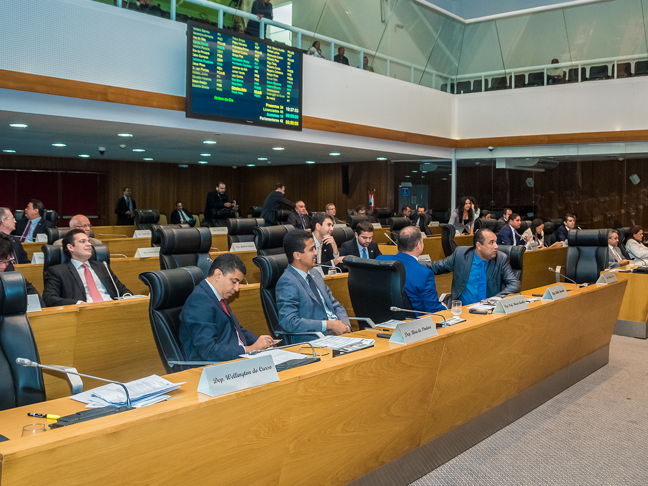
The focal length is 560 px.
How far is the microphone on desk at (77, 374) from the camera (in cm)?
181.9
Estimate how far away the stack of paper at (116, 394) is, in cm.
187.9
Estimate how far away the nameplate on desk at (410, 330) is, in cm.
269.9
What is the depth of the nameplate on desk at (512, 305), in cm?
343.9
